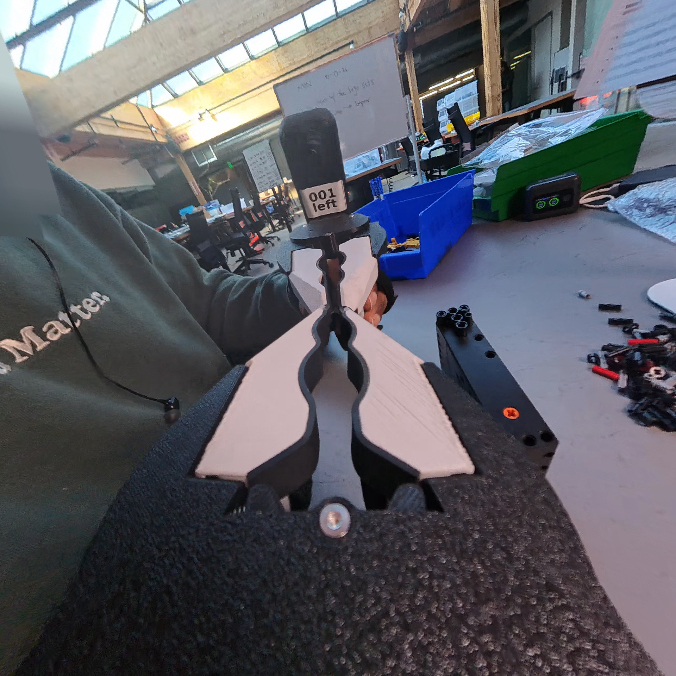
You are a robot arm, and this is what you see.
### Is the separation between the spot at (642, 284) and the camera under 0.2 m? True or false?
false

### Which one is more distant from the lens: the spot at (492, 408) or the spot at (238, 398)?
the spot at (492, 408)

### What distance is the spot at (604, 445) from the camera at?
0.176 m

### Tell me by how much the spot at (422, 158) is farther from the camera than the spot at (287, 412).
2.283 m

